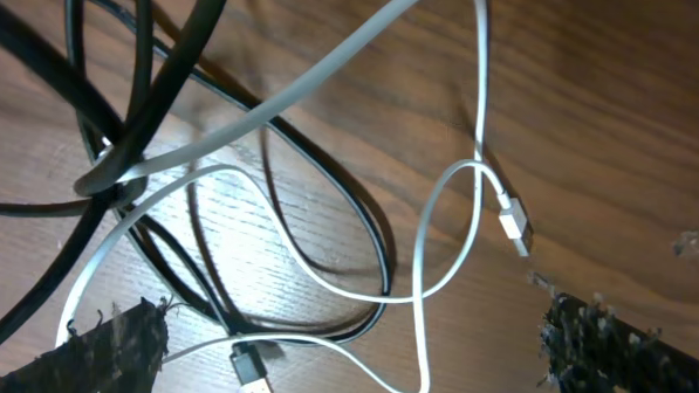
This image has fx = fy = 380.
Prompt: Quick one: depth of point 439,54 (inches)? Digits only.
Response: 6.2

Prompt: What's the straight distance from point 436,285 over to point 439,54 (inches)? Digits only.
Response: 4.5

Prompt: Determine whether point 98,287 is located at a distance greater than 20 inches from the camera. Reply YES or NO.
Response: NO

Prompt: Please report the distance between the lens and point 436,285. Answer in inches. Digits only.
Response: 7.9

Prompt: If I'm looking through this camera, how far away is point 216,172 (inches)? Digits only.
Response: 6.9

